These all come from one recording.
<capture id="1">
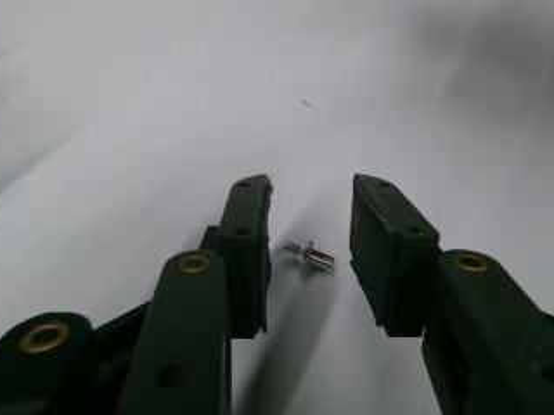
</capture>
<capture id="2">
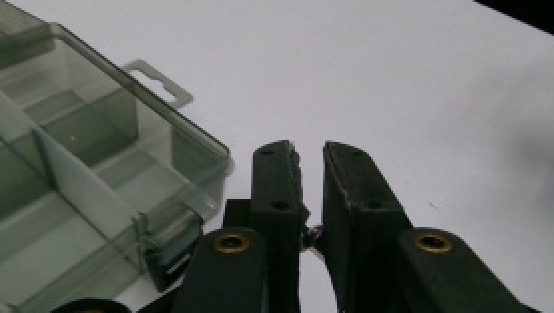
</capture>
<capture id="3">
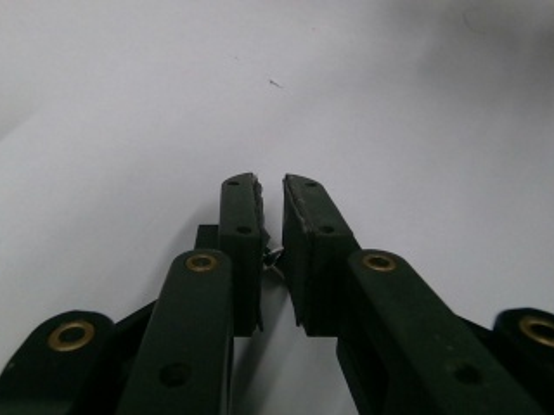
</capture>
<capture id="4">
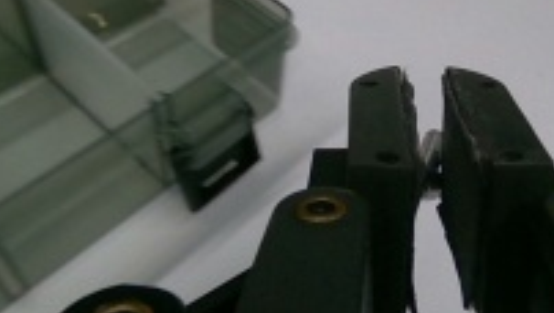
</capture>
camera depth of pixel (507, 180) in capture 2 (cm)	26.1
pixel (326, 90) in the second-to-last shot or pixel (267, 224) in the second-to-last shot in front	pixel (267, 224) in the second-to-last shot
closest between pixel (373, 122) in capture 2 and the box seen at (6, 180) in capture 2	box seen at (6, 180) in capture 2
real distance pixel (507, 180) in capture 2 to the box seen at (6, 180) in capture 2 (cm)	26.5
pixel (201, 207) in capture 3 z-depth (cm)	11.4
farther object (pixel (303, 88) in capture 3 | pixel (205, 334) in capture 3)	pixel (303, 88) in capture 3
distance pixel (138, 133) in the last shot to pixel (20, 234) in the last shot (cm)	3.4
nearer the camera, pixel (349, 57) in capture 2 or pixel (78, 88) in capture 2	pixel (78, 88) in capture 2
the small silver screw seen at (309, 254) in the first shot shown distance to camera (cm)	11.9
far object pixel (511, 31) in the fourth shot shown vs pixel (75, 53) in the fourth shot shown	pixel (511, 31) in the fourth shot shown
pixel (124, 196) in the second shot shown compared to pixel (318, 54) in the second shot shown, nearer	pixel (124, 196) in the second shot shown
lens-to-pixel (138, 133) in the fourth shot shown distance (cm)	15.6
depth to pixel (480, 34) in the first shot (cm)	20.7
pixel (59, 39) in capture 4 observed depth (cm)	18.3
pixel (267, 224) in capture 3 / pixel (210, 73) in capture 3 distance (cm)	7.1
